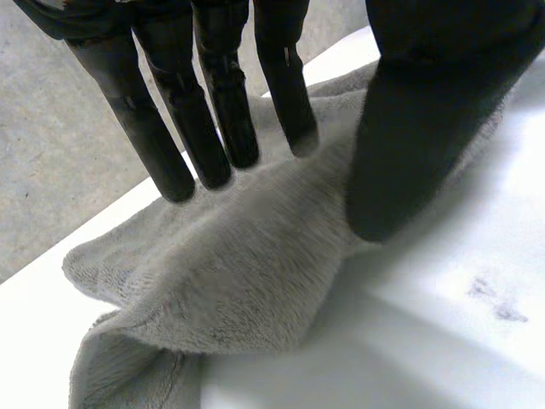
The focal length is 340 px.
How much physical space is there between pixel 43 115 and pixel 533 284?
72.0cm

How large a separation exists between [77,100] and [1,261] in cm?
31.9

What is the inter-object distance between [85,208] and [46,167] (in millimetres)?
98

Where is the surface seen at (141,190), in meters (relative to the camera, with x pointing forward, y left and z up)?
(0.650, 0.256, 0.033)

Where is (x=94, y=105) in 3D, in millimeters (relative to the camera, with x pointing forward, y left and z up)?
(628, 339, 193)

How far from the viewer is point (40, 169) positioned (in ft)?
1.962

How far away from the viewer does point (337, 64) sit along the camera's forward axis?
745 mm

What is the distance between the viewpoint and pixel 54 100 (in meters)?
0.594

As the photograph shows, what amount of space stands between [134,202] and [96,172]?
11.0 cm

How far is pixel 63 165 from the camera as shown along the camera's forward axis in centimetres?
61.6

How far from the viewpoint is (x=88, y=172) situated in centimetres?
64.0

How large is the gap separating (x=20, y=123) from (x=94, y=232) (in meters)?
0.227

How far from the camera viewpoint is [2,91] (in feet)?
1.819

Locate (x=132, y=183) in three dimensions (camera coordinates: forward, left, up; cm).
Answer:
(68.4, 28.9, 4.9)

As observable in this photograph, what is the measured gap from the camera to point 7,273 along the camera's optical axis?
23.40 inches

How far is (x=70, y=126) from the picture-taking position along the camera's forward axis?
0.612 metres

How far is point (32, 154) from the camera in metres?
0.589
